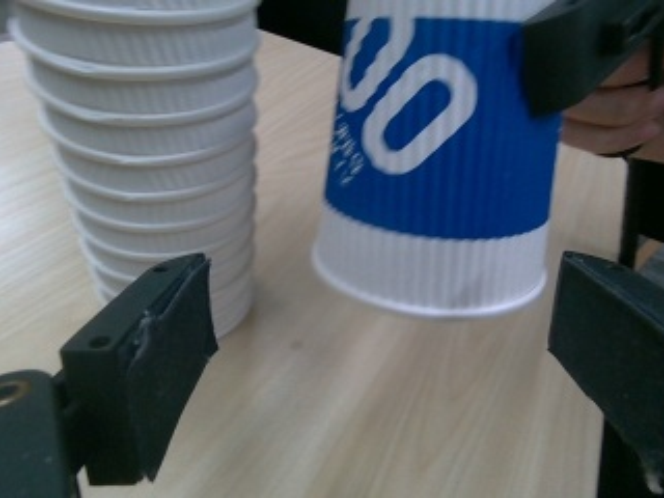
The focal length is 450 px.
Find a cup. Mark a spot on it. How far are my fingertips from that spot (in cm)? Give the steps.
Where the fingertips would meet: pixel (376, 279), depth ≈ 11.4 cm
Cup: pixel (430, 243), depth ≈ 12.0 cm
Ahead = object depth − fingertip depth = 12.0 − 11.4 = 0.6 cm
Right of the fingertips ≈ 1.5 cm
Down from the fingertips ≈ -0.9 cm
Total distance = √(ahead² + right² + down²) = √(0.6² + 1.5² + (-0.9)²) = 1.8 cm
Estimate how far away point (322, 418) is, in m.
0.21
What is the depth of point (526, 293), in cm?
13.3
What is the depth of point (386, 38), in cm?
10.6
